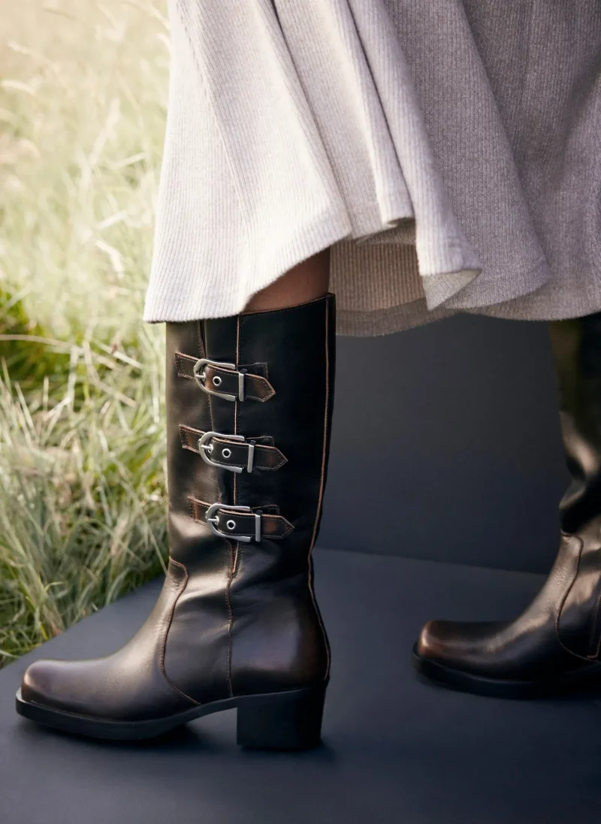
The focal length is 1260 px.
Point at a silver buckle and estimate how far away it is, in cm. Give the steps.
Position in the image: (209, 448)
Opposite edges: (197, 442), (254, 460)
Size in the image = √((254 − 197)² + (460 − 442)²) = 60 px
Physical size ≈ 5.3 cm
Distance from the camera = focal length × physical size ÷ size in the image = 1260 × 5.3 ÷ 60 = 111.3 cm
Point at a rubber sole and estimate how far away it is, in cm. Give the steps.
Position in the image: (254, 720)
Opposite edges: (22, 715), (321, 718)
Size in the image = √((321 − 22)² + (718 − 715)²) = 299 px
Physical size ≈ 27.7 cm
Distance from the camera = focal length × physical size ÷ size in the image = 1260 × 27.7 ÷ 299 = 116.7 cm
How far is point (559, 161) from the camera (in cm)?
121.2
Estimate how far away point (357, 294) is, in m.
1.318
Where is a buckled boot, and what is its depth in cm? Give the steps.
Position in the image: (224, 545)
Opposite edges: (175, 727), (290, 308)
Size in the image = √((290 − 175)² + (727 − 308)²) = 434 px
Physical size ≈ 40.0 cm
Distance from the camera = focal length × physical size ÷ size in the image = 1260 × 40.0 ÷ 434 = 116.1 cm
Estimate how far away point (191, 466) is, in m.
1.175
